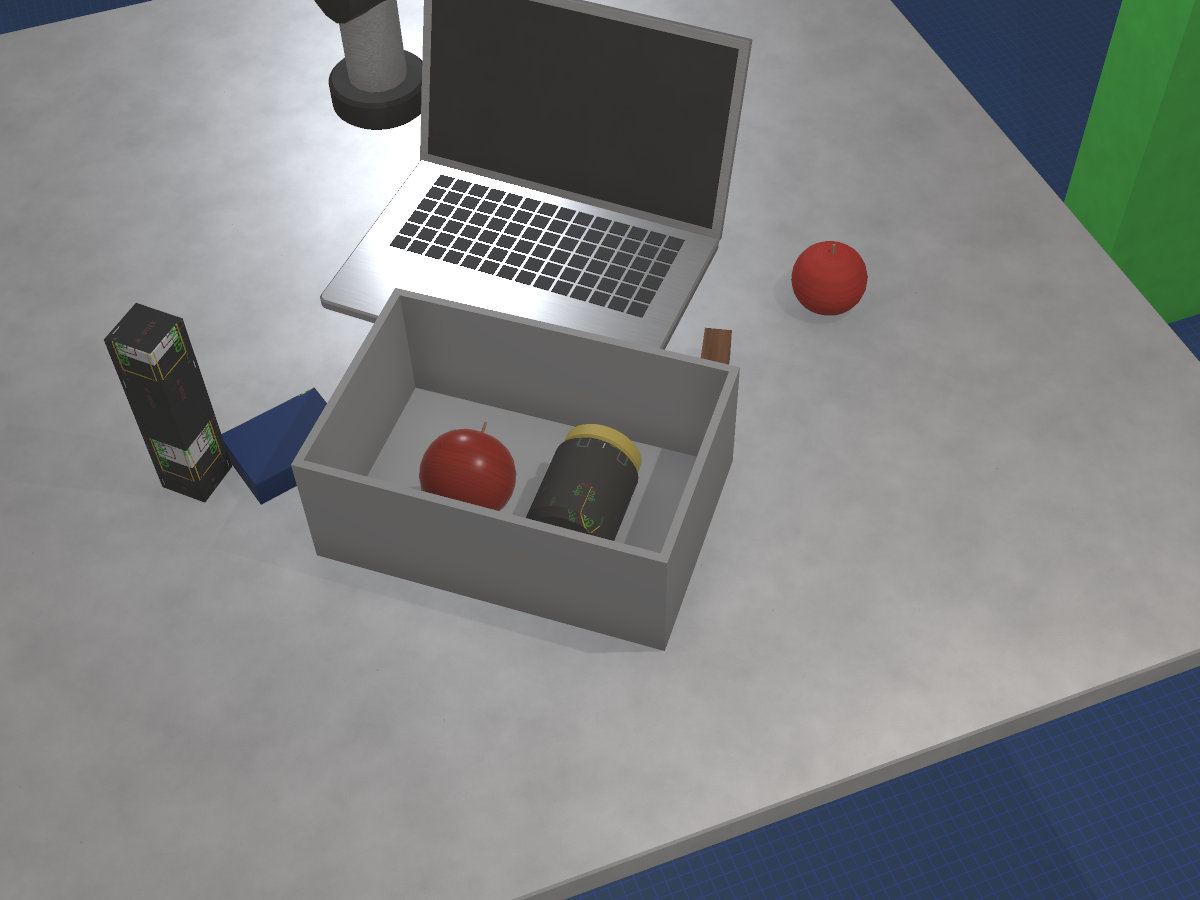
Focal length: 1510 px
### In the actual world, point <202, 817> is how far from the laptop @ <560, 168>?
Approx. 71 cm

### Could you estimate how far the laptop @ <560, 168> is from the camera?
Approx. 148 cm

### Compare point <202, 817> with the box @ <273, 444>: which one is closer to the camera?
Point <202, 817>

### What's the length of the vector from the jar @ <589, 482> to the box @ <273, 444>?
Approx. 29 cm

